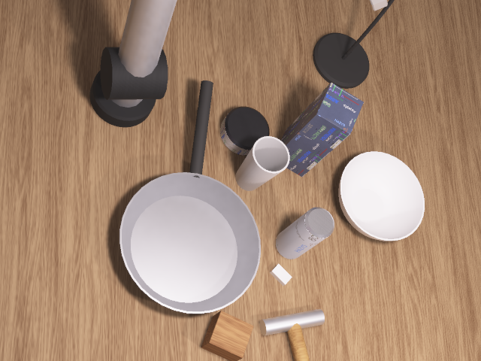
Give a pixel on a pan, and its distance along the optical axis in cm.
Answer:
(191, 235), 139.8 cm

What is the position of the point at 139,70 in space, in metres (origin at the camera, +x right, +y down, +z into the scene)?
(-0.160, -0.175, 1.314)

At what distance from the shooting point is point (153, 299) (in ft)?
4.24

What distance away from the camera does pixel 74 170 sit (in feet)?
4.50

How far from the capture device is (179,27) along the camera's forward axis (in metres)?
1.54

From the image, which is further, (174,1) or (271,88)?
(271,88)

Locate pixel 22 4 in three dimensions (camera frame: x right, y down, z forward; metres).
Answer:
(-0.382, -0.307, 1.449)

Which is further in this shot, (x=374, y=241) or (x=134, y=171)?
(x=374, y=241)

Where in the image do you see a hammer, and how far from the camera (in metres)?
[294, 329], 1.379 metres

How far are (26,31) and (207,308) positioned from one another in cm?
57.1

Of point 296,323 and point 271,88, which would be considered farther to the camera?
point 271,88

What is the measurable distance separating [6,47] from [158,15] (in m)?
0.34

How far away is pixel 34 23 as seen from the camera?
4.740 ft

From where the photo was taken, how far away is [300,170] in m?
1.50

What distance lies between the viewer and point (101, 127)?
1.42m

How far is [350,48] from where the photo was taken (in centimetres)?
159.3

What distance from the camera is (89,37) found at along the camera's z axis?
1.47m

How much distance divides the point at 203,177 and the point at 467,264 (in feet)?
1.81

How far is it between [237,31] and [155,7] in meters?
0.40
